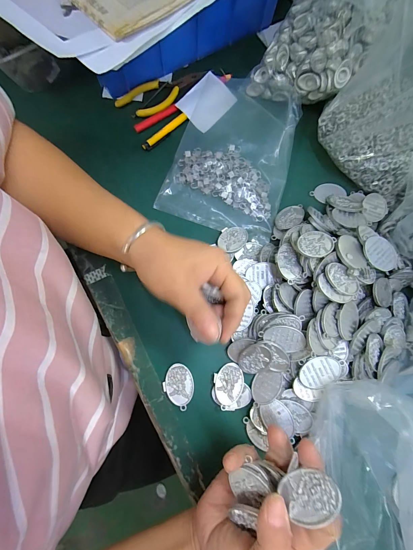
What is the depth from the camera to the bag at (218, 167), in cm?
33.4
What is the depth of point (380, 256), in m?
0.272
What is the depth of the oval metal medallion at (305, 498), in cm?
17.2
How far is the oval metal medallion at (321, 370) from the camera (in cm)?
26.5
